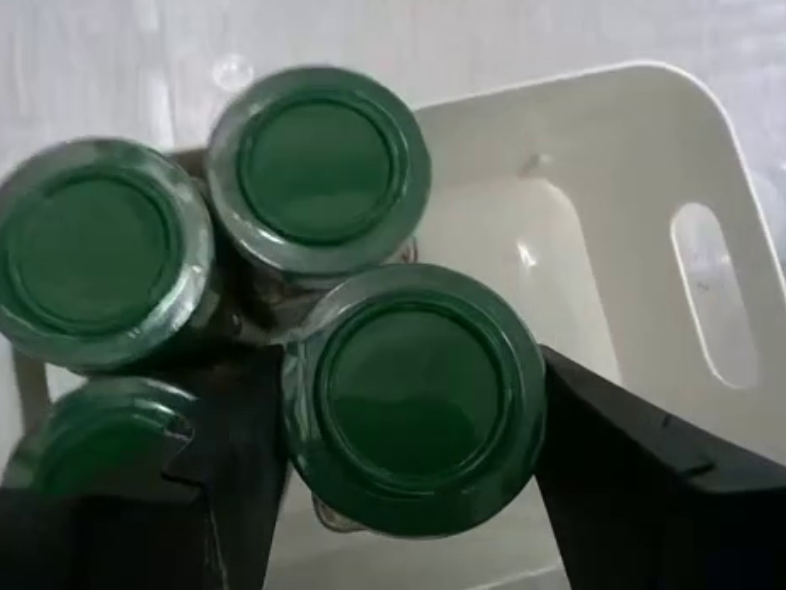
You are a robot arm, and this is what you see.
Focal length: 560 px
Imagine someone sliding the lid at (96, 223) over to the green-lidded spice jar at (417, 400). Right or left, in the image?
right
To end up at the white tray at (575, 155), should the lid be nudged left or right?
right
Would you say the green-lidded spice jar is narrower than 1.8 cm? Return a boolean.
False
